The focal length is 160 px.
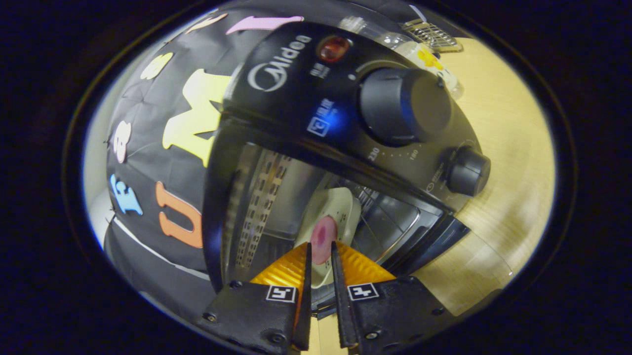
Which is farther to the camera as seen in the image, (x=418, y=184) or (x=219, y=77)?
(x=219, y=77)

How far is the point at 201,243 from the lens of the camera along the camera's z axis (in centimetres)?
52.1

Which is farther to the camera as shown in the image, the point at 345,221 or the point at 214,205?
the point at 345,221

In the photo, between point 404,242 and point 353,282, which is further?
point 404,242

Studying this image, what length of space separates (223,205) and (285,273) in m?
0.06

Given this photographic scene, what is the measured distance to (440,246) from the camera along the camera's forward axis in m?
0.09

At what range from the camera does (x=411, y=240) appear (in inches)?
4.47

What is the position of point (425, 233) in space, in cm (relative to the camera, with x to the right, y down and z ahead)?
(9.2, 5.0, 10.5)

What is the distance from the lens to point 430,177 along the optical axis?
0.07 metres

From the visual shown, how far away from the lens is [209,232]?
0.236 feet

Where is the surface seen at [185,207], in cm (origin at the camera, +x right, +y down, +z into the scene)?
(-50.9, 11.8, 45.1)

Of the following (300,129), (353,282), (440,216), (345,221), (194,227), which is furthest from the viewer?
(194,227)

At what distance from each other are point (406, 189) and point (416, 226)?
7.1cm

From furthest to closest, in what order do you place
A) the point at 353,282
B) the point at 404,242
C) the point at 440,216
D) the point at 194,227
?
the point at 194,227 > the point at 404,242 > the point at 440,216 > the point at 353,282

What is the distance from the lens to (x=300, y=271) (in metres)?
0.09

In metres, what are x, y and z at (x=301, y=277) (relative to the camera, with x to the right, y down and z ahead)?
(-0.009, 0.067, 0.081)

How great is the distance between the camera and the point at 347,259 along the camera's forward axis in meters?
0.10

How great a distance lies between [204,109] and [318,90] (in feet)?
1.65

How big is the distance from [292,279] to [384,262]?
97mm

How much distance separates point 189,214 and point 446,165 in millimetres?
713

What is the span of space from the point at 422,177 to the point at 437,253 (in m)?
0.09

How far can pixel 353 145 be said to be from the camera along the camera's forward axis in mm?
54

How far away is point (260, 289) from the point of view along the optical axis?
0.06 meters
